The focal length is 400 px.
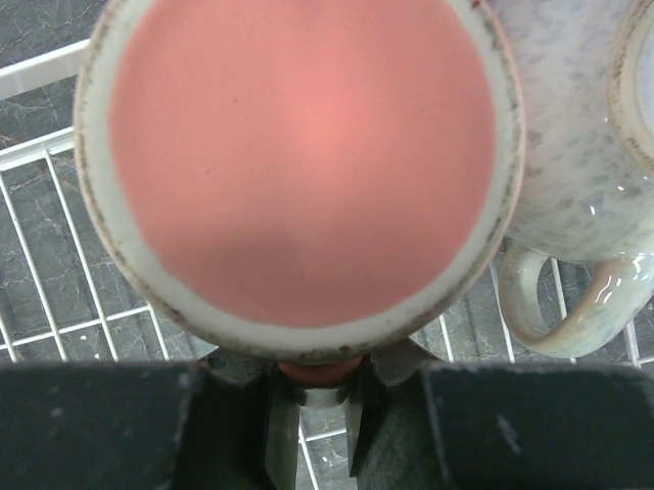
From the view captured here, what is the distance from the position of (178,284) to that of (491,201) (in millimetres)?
56

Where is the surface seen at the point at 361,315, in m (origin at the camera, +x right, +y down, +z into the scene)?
(0.006, 0.012, 0.069)

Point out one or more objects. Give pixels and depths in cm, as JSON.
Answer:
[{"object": "cream cup", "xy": [572, 143], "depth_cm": 8.7}, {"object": "salmon cup", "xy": [301, 153], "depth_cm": 6.7}]

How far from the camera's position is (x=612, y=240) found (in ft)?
0.315

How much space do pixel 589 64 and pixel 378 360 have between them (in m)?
0.075

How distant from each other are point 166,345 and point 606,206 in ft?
0.753

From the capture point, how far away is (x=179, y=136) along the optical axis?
0.217 ft

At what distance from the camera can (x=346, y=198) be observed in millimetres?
68

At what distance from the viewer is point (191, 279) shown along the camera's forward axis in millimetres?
68

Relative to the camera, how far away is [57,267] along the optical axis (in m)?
0.236

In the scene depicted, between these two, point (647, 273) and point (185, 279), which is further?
point (647, 273)

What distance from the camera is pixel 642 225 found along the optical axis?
9.2 cm

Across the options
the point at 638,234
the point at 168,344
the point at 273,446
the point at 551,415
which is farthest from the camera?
the point at 168,344

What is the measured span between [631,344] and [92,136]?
274 mm

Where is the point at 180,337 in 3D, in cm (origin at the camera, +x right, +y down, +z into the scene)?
(-8.8, 5.4, 23.8)

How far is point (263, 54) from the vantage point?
2.57 inches

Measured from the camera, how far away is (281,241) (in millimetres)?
68

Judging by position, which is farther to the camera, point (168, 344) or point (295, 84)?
point (168, 344)
